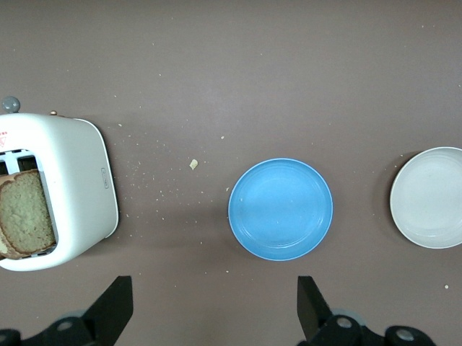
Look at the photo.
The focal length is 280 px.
Which sideways direction is toward the blue plate @ 279,208 for the gripper, left or right? -> right
left or right: which way does the blue plate @ 279,208 go to reach the toaster? -> left
On which side of the slice do the gripper's jaws appear in the photo, left or right? -> right
To get the toaster onto the blue plate @ 279,208, is the required image direction down or up? -> down
Direction in the image for moving the slice to the toaster? Answer up or down. -> up
